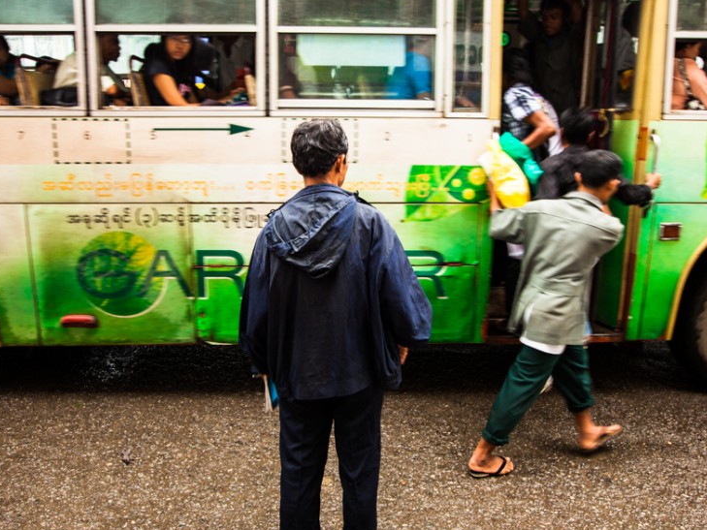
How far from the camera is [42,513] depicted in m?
3.37

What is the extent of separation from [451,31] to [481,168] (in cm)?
80

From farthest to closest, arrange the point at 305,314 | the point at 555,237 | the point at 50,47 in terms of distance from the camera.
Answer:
the point at 50,47 > the point at 555,237 > the point at 305,314

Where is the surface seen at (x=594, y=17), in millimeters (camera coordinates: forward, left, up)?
(4887, -1587, 1634)

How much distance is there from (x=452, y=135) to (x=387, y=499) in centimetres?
204

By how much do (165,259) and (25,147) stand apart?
1003 mm

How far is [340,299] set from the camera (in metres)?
2.38

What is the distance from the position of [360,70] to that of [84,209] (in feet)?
5.86

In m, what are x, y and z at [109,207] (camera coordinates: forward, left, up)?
(4.24, 1.41, 0.33)

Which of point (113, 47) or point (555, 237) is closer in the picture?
point (555, 237)

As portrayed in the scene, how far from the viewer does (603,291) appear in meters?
4.79

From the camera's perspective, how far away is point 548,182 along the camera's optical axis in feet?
13.8

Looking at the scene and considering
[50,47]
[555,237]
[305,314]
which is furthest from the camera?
[50,47]

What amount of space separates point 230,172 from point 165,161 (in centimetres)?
38

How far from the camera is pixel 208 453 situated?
12.9 ft

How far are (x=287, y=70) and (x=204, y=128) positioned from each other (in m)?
0.58

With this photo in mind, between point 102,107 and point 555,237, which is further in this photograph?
point 102,107

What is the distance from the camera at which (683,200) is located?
173 inches

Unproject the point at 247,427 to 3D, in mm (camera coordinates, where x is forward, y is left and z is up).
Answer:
(4231, 603, -927)

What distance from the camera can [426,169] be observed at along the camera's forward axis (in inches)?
169

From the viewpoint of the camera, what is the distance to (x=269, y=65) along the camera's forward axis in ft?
13.7

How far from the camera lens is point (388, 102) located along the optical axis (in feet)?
14.0

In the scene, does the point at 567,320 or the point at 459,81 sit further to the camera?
the point at 459,81
